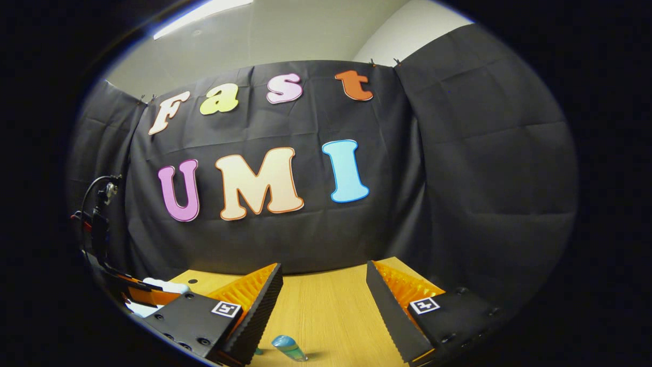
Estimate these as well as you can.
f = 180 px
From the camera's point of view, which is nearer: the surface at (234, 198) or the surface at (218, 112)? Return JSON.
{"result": "surface at (234, 198)"}
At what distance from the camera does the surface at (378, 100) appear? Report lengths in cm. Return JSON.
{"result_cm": 101}
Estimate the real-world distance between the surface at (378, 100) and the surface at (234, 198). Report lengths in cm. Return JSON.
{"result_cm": 109}
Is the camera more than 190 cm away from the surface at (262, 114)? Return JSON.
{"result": false}
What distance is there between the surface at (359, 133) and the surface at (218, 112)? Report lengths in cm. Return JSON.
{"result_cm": 82}
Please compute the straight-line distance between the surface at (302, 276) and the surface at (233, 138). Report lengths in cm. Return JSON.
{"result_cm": 81}
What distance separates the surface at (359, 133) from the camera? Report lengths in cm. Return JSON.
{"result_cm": 88}
